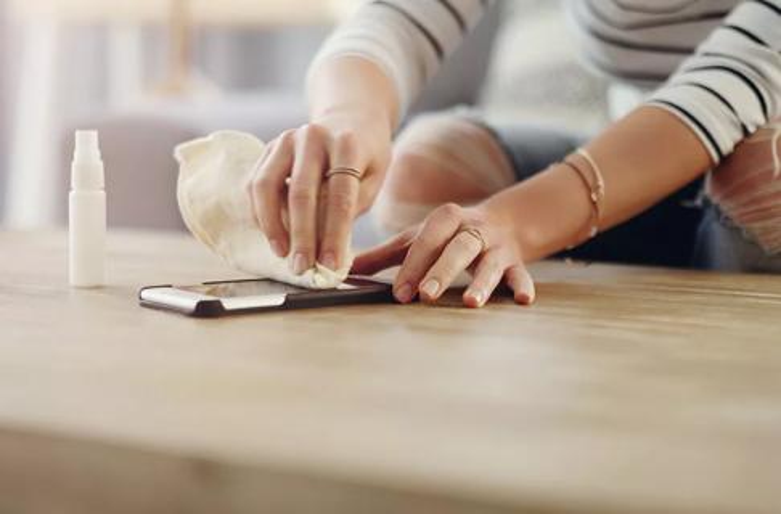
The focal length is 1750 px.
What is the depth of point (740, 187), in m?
1.209
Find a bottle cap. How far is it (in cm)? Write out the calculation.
Pixel: (87, 163)
Edge pixels: (87, 130), (87, 188)
Size in pixels = 188 − 130 = 58 px
Actual size ≈ 3.4 cm
Depth = focal length × actual size / size in pixels = 1750 × 3.4 / 58 = 102.6 cm
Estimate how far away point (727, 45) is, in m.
1.202
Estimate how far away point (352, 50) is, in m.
1.285
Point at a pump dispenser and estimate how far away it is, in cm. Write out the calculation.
Pixel: (87, 214)
Edge pixels: (87, 130), (87, 286)
Size in pixels = 286 − 130 = 156 px
Actual size ≈ 9.3 cm
Depth = focal length × actual size / size in pixels = 1750 × 9.3 / 156 = 104.3 cm
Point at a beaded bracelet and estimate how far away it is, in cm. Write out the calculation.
Pixel: (592, 188)
Edge pixels: (582, 148), (598, 232)
Size in pixels = √((598 − 582)² + (232 − 148)²) = 86 px
Actual size ≈ 5.7 cm
Depth = focal length × actual size / size in pixels = 1750 × 5.7 / 86 = 116.0 cm
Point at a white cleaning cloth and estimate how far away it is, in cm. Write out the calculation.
Pixel: (233, 209)
Edge pixels: (185, 143), (309, 288)
Size in pixels = √((309 − 185)² + (288 − 143)²) = 191 px
Actual size ≈ 11.5 cm
Depth = focal length × actual size / size in pixels = 1750 × 11.5 / 191 = 105.4 cm
